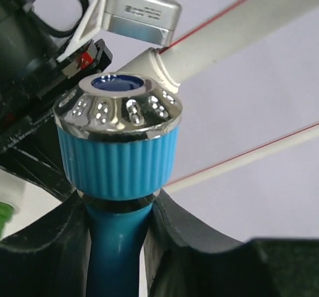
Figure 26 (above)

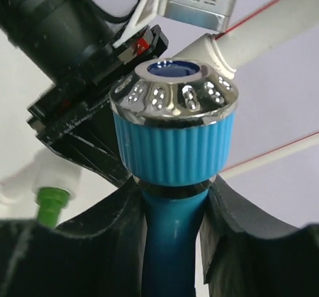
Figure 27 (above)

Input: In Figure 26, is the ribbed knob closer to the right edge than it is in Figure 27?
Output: no
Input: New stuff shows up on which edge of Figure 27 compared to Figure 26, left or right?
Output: left
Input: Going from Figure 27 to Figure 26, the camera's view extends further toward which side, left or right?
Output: right
